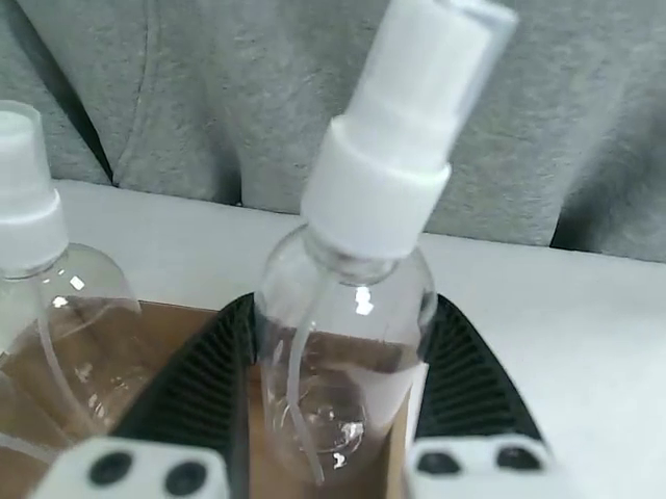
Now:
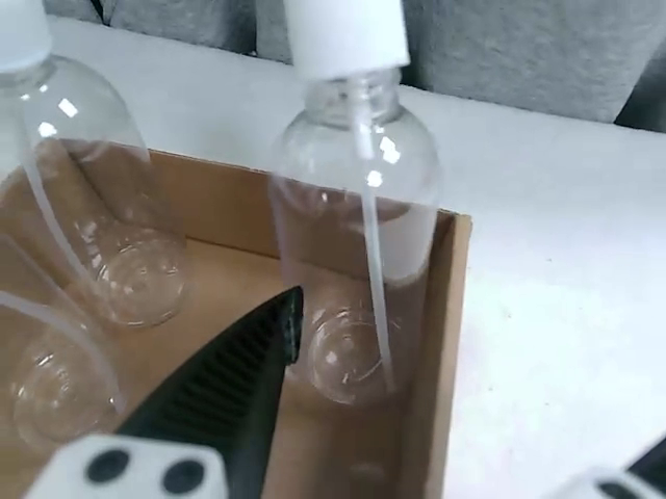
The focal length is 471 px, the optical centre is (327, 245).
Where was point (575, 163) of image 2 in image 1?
[518, 284]
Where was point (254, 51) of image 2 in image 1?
[239, 202]
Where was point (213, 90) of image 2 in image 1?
[205, 237]
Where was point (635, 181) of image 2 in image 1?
[572, 296]
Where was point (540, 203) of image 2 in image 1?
[490, 321]
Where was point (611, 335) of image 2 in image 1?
[561, 442]
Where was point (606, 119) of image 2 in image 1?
[542, 243]
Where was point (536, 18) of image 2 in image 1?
[463, 173]
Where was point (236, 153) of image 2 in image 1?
[225, 291]
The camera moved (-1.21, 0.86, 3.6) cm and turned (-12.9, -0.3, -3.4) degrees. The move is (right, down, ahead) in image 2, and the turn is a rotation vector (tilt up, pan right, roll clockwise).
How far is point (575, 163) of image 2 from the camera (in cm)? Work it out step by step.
In image 1: (518, 284)
Lens distortion: small
Without the rotation = (518, 284) rotated by (12.9, 0.3, 3.4) degrees = (522, 189)
Parallax in x = 522 - 575 = -53 px
Pixels from centre = 522 - 327 = 195 px
Depth = (focal length × move right - pixels from centre × move ahead) / parallax = (471 × (-1.21) - 195 × 3.6) / (-53) = (-569.91 - 702) / (-53) = -1271.91 / (-53) = 24.0 cm
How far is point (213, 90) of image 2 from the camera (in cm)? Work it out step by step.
In image 1: (205, 237)
Lens distortion: small
Without the rotation = (205, 237) rotated by (12.9, 0.3, 3.4) degrees = (208, 121)
Parallax in y = 121 - 90 = 31 px
Pixels from centre = 121 - 245 = -124 px
Depth = (focal length × move down - pixels from centre × move ahead) / parallax = (471 × 0.86 - (-124) × 3.6) / 31 = (405.06 - (-446.4)) / 31 = 851.46 / 31 = 27.5 cm
